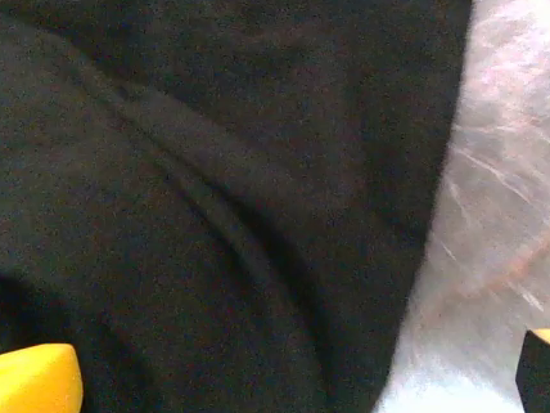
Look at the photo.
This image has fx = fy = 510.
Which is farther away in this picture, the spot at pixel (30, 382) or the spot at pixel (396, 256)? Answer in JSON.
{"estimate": "spot at pixel (396, 256)"}
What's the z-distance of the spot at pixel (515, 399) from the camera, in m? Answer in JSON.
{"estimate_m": 0.118}
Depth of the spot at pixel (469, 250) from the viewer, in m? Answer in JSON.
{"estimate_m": 0.117}
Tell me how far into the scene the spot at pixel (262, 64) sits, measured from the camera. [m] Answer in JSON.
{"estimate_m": 0.125}
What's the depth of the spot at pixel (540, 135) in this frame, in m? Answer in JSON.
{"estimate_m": 0.109}
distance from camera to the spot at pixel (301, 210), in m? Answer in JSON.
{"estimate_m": 0.120}
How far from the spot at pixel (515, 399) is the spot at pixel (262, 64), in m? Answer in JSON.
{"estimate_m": 0.099}
